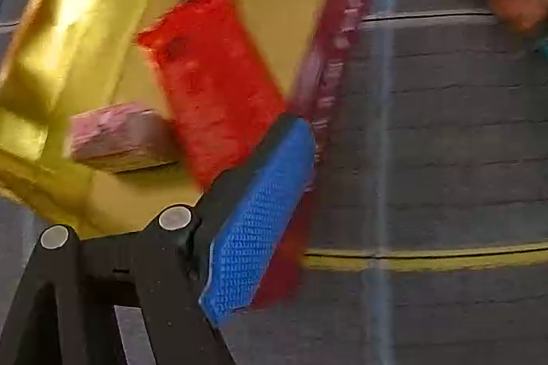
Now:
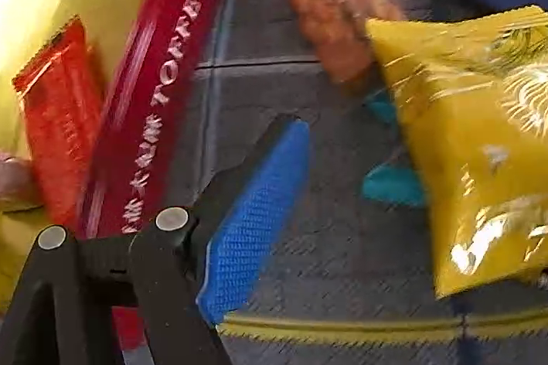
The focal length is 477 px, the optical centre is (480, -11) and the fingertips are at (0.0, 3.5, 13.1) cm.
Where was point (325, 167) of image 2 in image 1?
[501, 104]
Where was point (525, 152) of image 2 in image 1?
out of view
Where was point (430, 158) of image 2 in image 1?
out of view
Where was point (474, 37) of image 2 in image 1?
out of view
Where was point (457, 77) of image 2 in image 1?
out of view
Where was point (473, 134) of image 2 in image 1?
out of view
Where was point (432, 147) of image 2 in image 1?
out of view
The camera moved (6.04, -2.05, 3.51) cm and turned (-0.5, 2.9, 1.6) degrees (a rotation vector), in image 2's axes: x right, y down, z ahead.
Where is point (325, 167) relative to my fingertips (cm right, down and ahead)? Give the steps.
In image 1: (501, 104)
Lens distortion: too large to triangulate
Depth by eye ≈ 16.7 cm
Right of the camera ≈ -6.0 cm
Down from the camera ≈ 6.8 cm
Offset = (right, down, depth) - fingertips = (-6.0, 6.8, 16.7) - (0.0, 3.5, 13.1) = (-6.0, 3.3, 3.6) cm
Between the fingers? no
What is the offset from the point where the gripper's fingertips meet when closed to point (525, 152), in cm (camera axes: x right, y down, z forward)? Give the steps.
In image 1: out of view, so can't triangulate
Depth by eye ≈ 13.4 cm
Right of the camera ≈ 1.3 cm
Down from the camera ≈ 4.8 cm
Offset = (right, down, depth) - fingertips = (1.3, 4.8, 13.4) - (0.0, 3.5, 13.1) = (1.3, 1.3, 0.3) cm
Between the fingers? maybe
